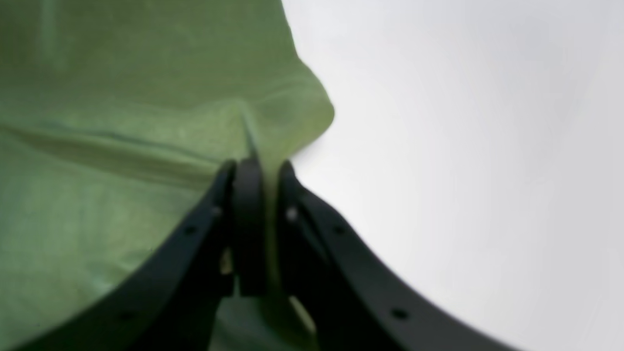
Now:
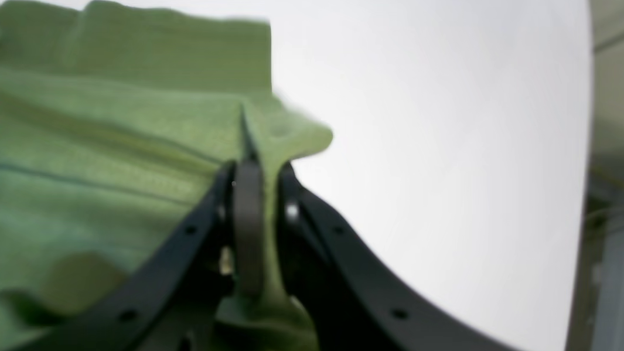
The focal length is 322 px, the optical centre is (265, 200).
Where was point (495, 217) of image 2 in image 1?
[612, 245]
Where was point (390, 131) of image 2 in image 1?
[447, 135]
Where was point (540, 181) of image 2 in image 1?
out of view
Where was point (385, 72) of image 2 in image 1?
[437, 54]
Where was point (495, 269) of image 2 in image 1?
[613, 319]
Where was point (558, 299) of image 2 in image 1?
out of view
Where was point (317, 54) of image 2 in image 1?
[340, 41]
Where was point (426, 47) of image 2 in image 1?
[495, 13]
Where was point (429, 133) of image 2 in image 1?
[505, 133]
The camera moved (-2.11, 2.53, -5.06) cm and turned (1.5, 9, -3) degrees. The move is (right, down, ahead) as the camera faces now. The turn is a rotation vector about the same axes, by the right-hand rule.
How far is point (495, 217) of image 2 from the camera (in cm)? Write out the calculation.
In image 1: (612, 245)
Lens distortion: too large to triangulate
Depth by eye ≈ 25.2 cm
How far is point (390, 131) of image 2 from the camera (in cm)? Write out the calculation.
In image 1: (447, 135)
Lens distortion: small
Corrected for the turn = (447, 135) rotated by (-1.5, -9, 3) degrees = (387, 156)
Shift in y = 156 − 131 = 25 px
Pixels from centre = 156 − 200 = -44 px
Depth = (focal length × move down − pixels from centre × move ahead) / shift = (322 × 2.53 − (-44) × (-5.06)) / 25 = (814.66 − 222.64) / 25 = 592.02 / 25 = 23.7 cm
